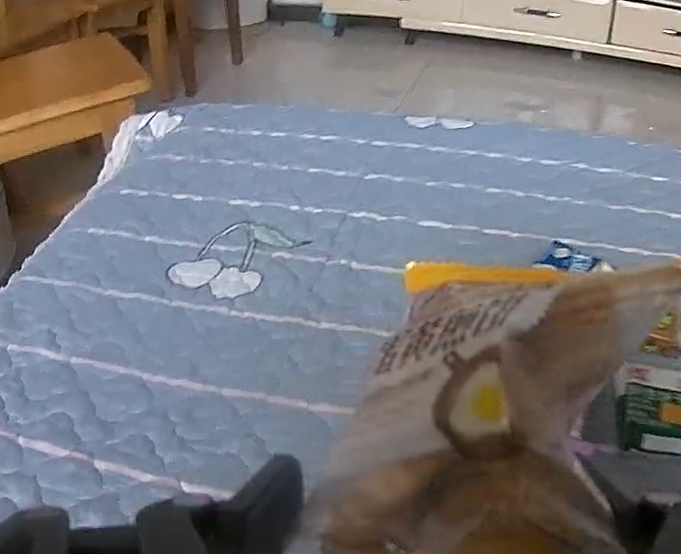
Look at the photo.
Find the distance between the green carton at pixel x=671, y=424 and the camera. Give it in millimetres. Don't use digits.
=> two hundred ninety-two millimetres
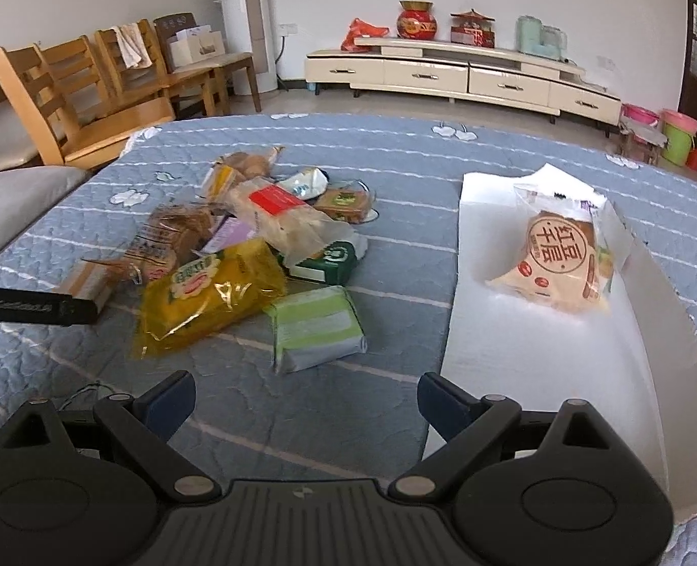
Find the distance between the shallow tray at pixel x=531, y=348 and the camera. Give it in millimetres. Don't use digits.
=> two hundred thirty-one millimetres
